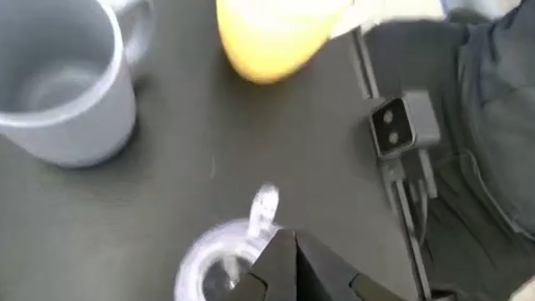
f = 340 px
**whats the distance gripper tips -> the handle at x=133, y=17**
~25.4 cm

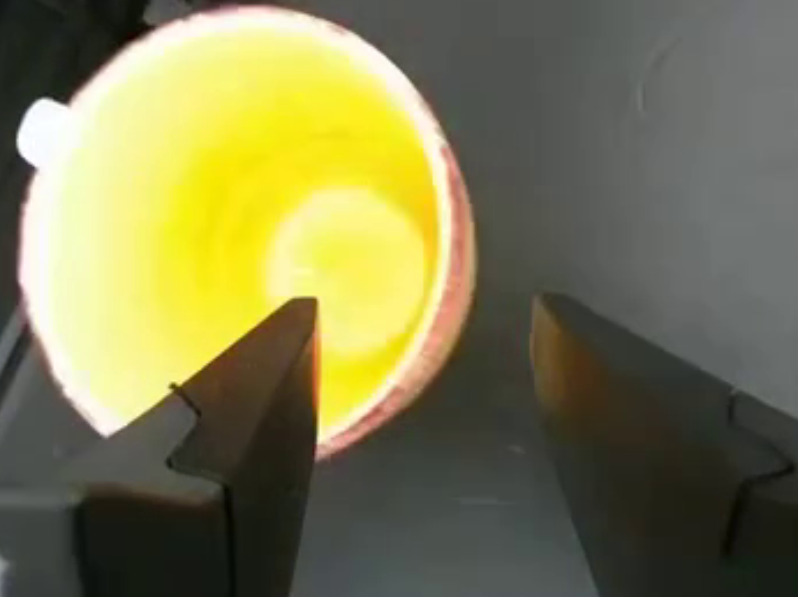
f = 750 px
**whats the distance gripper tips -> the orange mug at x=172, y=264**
~7.5 cm

